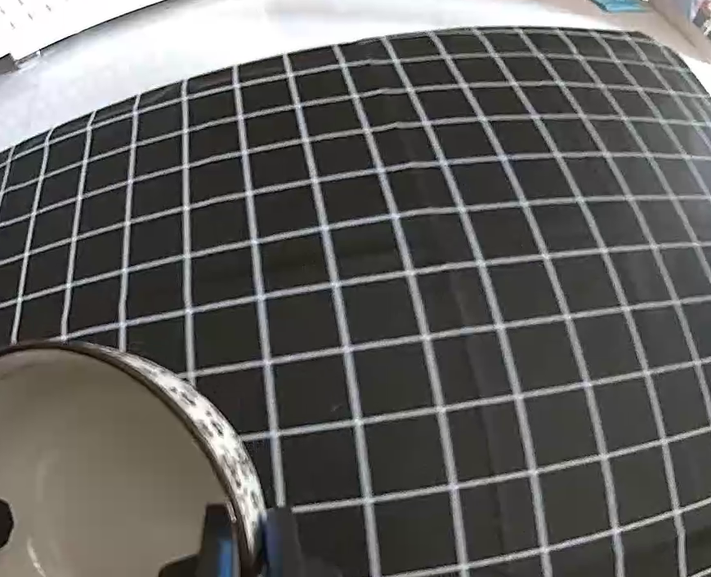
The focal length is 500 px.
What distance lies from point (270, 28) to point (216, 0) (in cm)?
27.8

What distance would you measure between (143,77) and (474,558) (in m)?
1.288

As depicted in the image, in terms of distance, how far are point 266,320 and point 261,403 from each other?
0.054 metres

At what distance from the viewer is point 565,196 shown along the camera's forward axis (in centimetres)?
35.2

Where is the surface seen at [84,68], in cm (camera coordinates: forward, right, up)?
(120.1, -72.6, 68.6)

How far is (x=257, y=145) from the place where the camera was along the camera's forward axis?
0.385 meters

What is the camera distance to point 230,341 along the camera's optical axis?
11.95 inches

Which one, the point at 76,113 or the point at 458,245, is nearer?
the point at 458,245

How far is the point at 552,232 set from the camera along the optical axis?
33.7 cm

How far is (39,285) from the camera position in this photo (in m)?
0.335

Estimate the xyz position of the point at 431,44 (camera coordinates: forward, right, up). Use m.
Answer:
(0.444, 0.084, 0.239)

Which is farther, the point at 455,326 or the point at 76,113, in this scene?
the point at 76,113

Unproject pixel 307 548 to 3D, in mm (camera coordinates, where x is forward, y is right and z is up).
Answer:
(243, -22, -140)

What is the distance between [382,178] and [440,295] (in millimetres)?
102

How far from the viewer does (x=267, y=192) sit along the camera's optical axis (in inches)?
14.19

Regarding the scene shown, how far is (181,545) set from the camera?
117 mm

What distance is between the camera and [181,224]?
0.351 m

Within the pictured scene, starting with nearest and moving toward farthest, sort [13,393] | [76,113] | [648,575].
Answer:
[13,393] → [648,575] → [76,113]

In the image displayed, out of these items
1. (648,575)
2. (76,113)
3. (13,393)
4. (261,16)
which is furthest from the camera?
(261,16)

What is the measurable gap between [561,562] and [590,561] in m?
0.019

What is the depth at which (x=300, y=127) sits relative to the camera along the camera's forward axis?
392 mm

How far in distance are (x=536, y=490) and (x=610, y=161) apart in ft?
0.893

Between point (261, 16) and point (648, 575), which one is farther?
point (261, 16)
